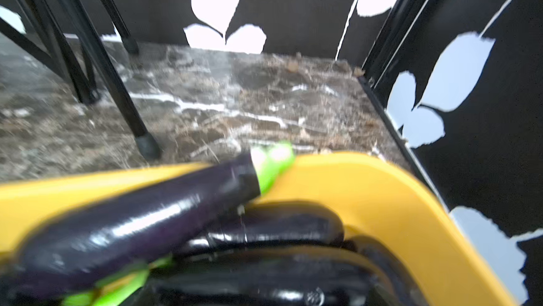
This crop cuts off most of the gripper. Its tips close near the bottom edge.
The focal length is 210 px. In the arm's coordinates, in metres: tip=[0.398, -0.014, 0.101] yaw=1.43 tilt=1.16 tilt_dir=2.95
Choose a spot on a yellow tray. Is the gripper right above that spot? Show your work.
Yellow tray: at (384, 206)
Where the gripper would land: (252, 303)
Offset right in the picture ≈ 0.103 m
Offset up in the picture ≈ 0.068 m
Picture right, in the arm's axes = (cos(yaw), sin(yaw)) = (cos(1.43), sin(1.43)) = (0.140, 0.990)
Picture up, in the arm's axes = (-sin(yaw), cos(yaw)) = (-0.990, 0.140)
Move = offset right × picture right + offset up × picture up = 0.103 × (0.140, 0.990) + 0.068 × (-0.990, 0.140) = (-0.053, 0.111) m
New position = tip + move = (0.398, -0.014) + (-0.053, 0.111) = (0.345, 0.097) m
Length of the move = √((-0.053)² + 0.111²) = 0.123 m
Lined up (within 0.02 m)? 0.123 ≥ 0.02, so no
